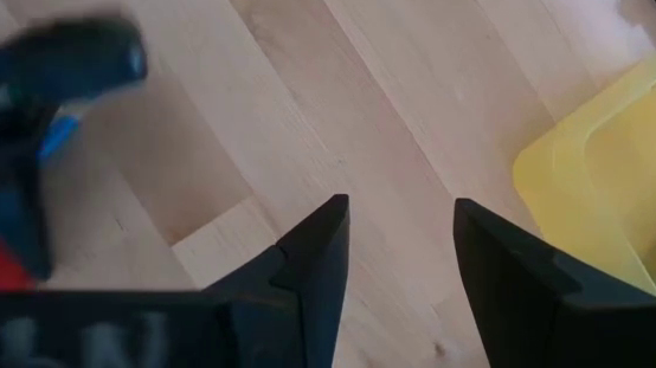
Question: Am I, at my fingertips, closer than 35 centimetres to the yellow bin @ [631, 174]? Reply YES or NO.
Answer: YES

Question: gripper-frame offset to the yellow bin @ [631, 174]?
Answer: right by 17.5 centimetres; down by 5.2 centimetres; forward by 14.7 centimetres

